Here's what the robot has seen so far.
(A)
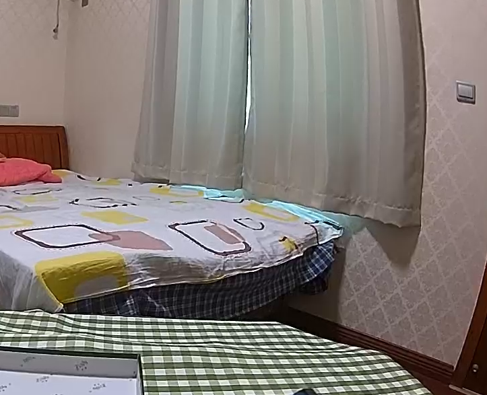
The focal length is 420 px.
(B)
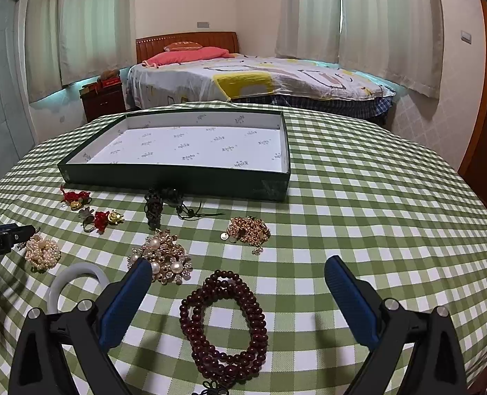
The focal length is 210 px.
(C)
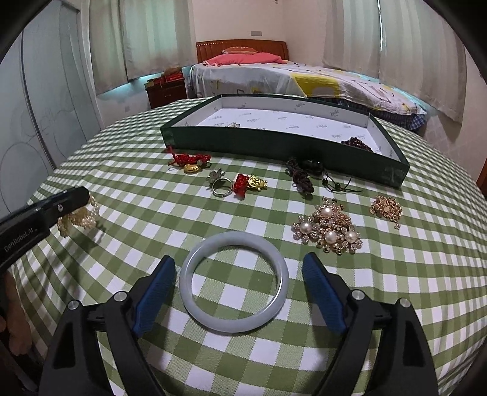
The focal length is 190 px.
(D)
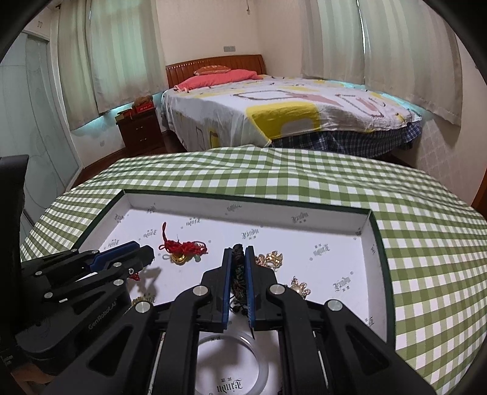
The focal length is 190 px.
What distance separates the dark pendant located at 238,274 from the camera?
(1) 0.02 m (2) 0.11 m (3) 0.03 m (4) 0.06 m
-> (2)
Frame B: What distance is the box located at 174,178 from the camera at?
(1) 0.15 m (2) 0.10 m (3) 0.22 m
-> (3)
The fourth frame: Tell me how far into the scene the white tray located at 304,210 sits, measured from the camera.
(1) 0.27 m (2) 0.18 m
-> (2)
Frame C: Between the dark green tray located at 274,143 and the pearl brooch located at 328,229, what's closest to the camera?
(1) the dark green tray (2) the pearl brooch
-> (2)
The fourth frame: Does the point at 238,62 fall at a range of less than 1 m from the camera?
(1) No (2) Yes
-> (1)
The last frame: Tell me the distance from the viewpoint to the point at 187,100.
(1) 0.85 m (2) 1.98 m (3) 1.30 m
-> (1)
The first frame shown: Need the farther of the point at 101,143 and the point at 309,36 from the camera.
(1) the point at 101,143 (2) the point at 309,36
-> (1)
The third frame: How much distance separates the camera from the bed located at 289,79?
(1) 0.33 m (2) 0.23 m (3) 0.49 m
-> (3)
